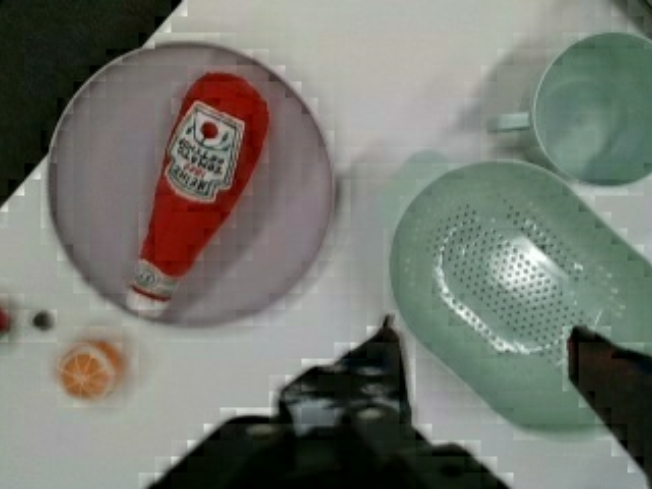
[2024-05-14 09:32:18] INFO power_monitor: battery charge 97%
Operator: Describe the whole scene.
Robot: A white surface seen from above holds a round plate with a red ketchup bottle-shaped item on it, along with a mint-green strainer and a matching mug. A small orange citrus-like piece lies near the plate, and dark gripper fingers reach in from the bottom and right.
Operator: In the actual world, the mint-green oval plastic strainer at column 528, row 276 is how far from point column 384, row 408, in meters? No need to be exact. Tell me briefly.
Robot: 0.46 m or so.
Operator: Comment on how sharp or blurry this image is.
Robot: The image is somewhat soft and low in resolution, with blocky compression marks along some edges.
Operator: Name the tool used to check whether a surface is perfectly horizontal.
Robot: A spirit level
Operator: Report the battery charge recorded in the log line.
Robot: The recorded battery charge is 97%.
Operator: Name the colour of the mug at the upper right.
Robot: Pale mint green
